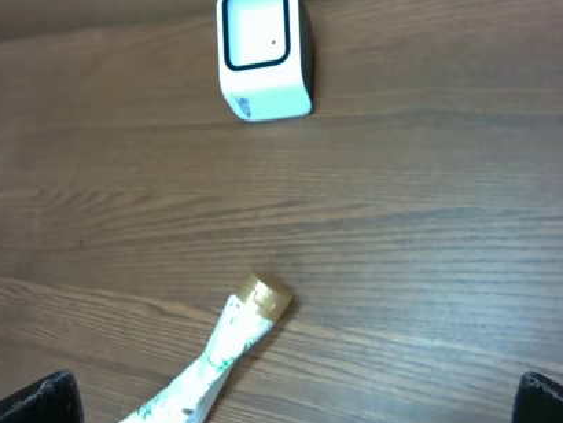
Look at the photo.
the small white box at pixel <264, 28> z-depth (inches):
17.3
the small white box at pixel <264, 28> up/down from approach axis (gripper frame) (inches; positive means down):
-2.9
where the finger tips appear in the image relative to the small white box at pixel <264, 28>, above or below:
below
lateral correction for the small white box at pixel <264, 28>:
left
